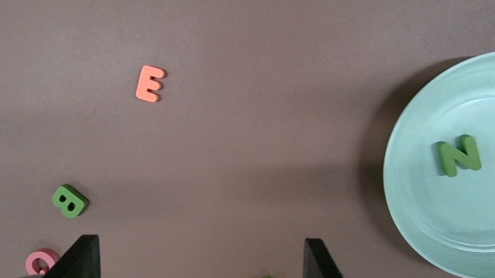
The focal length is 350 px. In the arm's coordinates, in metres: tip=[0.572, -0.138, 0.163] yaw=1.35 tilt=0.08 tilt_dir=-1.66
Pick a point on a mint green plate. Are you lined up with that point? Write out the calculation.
Mint green plate: at (419, 191)
Spot straight below the gripper: (228, 170)
Error right in the picture ≈ 0.174 m
Error up in the picture ≈ -0.017 m
Picture right, in the arm's axes = (cos(yaw), sin(yaw)) = (cos(1.35), sin(1.35)) = (0.219, 0.976)
Picture up, in the arm's axes = (-sin(yaw), cos(yaw)) = (-0.976, 0.219)
Move = error right × picture right + error up × picture up = 0.174 × (0.219, 0.976) + (-0.017) × (-0.976, 0.219) = (0.055, 0.166) m
New position = tip + move = (0.572, -0.138) + (0.055, 0.166) = (0.627, 0.028) m
Length of the move = √(0.055² + 0.166²) = 0.175 m
Lined up (within 0.02 m)? 0.175 ≥ 0.02, so no
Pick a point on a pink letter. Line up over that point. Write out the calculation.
Pink letter: at (40, 262)
Spot straight below the gripper: (228, 170)
Error right in the picture ≈ -0.199 m
Error up in the picture ≈ -0.099 m
Picture right, in the arm's axes = (cos(yaw), sin(yaw)) = (cos(1.35), sin(1.35)) = (0.219, 0.976)
Picture up, in the arm's axes = (-sin(yaw), cos(yaw)) = (-0.976, 0.219)
Move = error right × picture right + error up × picture up = -0.199 × (0.219, 0.976) + (-0.099) × (-0.976, 0.219) = (0.053, -0.216) m
New position = tip + move = (0.572, -0.138) + (0.053, -0.216) = (0.625, -0.354) m
Length of the move = √(0.053² + (-0.216)²) = 0.222 m
Lined up before moving (within 0.02 m)? 0.222 ≥ 0.02, so no
